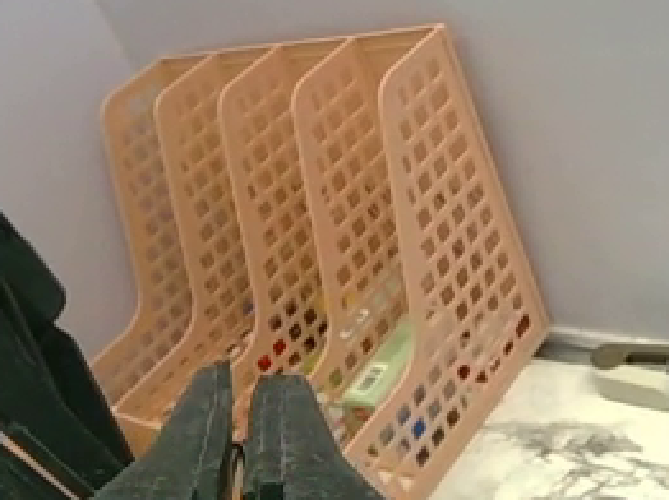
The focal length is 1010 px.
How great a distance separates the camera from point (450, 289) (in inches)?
28.77

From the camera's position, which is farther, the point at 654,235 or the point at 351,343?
the point at 351,343

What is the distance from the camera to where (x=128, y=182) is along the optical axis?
0.894m

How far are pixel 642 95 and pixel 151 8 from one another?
44.3 cm

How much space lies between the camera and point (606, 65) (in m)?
0.657

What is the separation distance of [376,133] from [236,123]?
109 millimetres

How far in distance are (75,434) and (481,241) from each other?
2.030 ft

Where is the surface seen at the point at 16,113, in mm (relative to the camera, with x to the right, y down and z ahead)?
(-274, -117, 858)

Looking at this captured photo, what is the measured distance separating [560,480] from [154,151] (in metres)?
0.458

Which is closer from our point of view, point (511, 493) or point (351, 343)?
point (511, 493)

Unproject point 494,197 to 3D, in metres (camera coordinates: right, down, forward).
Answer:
(0.119, -0.039, 0.759)

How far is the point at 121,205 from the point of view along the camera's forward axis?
891mm

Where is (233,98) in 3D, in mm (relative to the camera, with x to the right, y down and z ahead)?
(-78, -117, 776)

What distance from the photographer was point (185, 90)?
32.85 inches

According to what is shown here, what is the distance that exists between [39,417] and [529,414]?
0.639 m

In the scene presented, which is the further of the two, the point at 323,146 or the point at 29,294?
the point at 323,146

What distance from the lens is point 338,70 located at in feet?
2.439

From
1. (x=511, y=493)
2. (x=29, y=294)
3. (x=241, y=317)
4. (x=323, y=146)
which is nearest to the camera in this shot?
(x=29, y=294)

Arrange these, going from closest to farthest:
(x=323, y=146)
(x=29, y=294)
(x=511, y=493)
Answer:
(x=29, y=294) < (x=511, y=493) < (x=323, y=146)

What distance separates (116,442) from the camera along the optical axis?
0.619 feet

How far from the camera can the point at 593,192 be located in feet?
2.379

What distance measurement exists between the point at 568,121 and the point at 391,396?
0.225 metres

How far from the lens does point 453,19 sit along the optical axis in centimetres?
70.6
